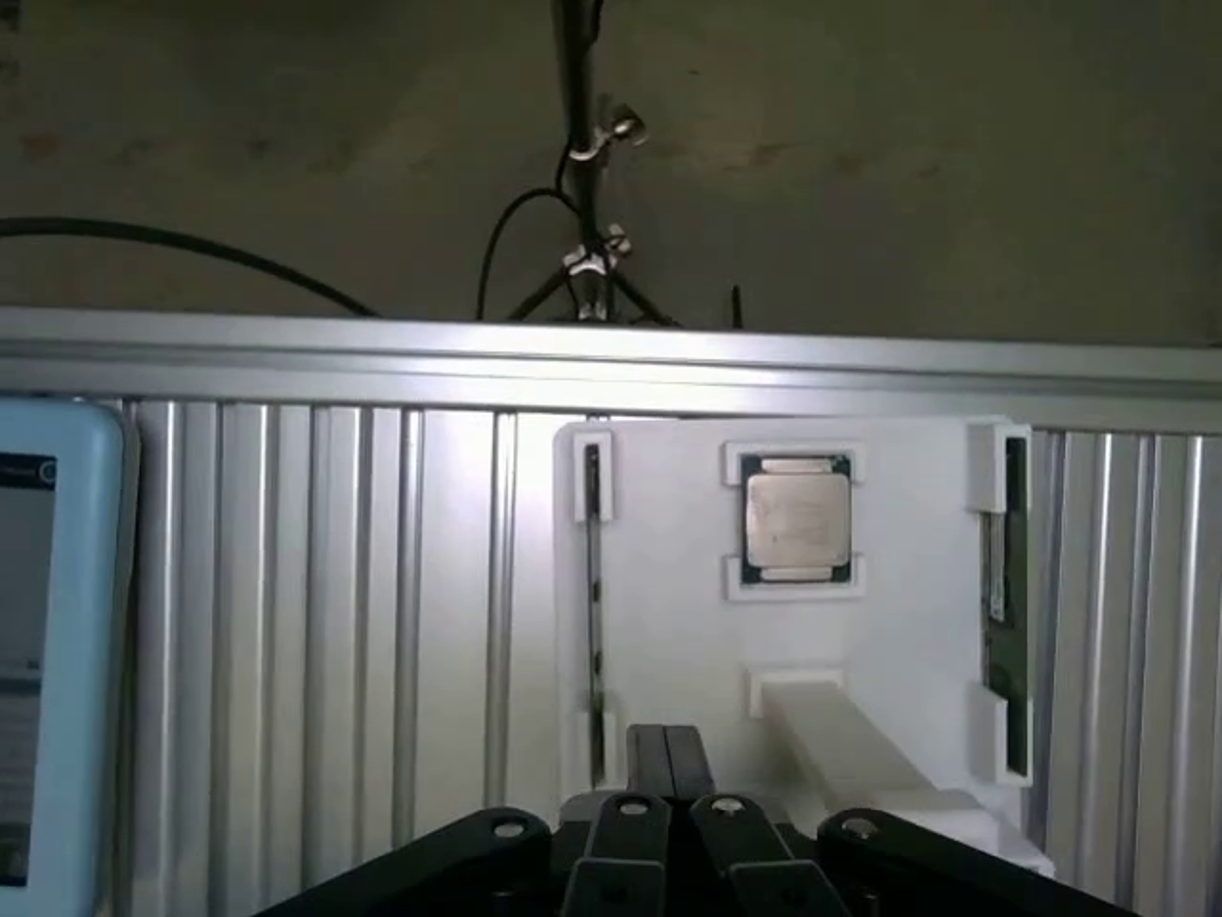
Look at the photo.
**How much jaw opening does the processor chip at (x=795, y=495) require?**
~4.3 centimetres

